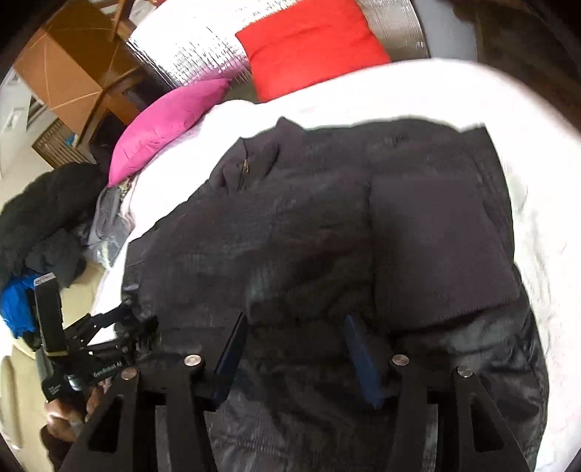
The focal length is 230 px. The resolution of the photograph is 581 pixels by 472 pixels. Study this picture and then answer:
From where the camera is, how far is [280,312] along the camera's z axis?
5.29 inches

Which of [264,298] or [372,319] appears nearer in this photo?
[372,319]

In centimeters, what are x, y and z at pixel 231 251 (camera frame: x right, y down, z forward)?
(-4.6, 1.2, 17.4)

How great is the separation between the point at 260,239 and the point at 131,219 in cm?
68.5

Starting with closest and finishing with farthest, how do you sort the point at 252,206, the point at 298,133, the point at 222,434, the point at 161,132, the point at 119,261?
1. the point at 222,434
2. the point at 252,206
3. the point at 298,133
4. the point at 161,132
5. the point at 119,261

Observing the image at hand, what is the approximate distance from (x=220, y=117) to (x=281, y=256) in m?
0.480

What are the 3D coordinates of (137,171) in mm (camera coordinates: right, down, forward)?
(-474, -212, 574)

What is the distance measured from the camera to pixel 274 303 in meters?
0.136

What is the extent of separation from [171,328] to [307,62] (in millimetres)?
637

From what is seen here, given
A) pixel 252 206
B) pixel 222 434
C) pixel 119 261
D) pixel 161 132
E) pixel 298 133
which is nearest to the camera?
pixel 222 434

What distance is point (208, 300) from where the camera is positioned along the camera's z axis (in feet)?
0.552

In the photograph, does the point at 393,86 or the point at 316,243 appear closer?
the point at 316,243

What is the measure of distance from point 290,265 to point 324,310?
0.036 m

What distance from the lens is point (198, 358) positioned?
68 mm

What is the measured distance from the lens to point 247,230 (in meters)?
0.176

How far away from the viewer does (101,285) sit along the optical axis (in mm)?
564

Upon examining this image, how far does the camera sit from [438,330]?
8.9cm

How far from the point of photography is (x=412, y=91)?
0.840 feet

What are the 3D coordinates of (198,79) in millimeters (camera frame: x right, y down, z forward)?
(-372, -645, 711)

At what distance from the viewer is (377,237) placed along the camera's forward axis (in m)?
0.131

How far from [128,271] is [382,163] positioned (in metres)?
0.375

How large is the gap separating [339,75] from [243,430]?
0.651 m
